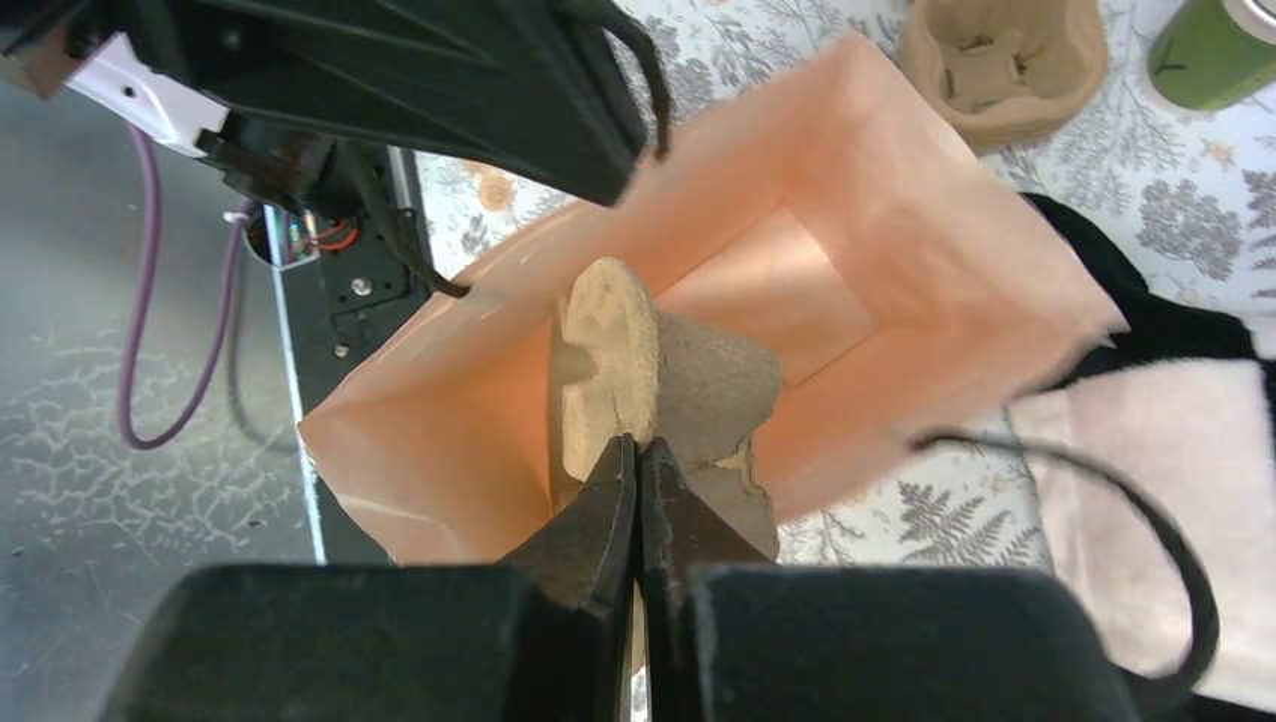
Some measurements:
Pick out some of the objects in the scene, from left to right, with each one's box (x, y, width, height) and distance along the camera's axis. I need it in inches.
1. white cloth: [1010, 359, 266, 352]; 11.5 in
2. black cloth: [1023, 194, 253, 528]; 12.6 in

